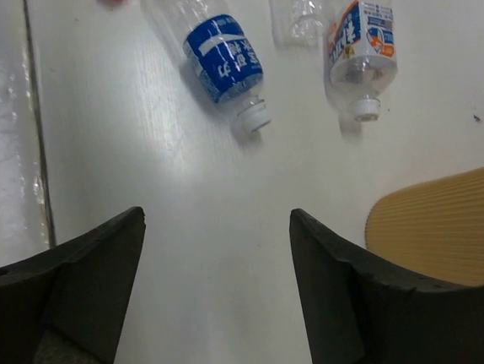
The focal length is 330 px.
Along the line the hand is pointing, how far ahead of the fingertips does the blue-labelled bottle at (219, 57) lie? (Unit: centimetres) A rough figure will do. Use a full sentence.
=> The gripper's remaining advance to be level with the blue-labelled bottle at (219, 57) is 21 centimetres.
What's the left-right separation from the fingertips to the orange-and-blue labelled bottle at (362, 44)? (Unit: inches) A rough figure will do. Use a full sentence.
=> In the left-right direction, the orange-and-blue labelled bottle at (362, 44) is displaced from the claw by 6 inches to the right.
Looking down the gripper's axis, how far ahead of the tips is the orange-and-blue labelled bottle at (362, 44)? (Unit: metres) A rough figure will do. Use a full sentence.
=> The along-axis distance from the fingertips to the orange-and-blue labelled bottle at (362, 44) works out to 0.26 metres.
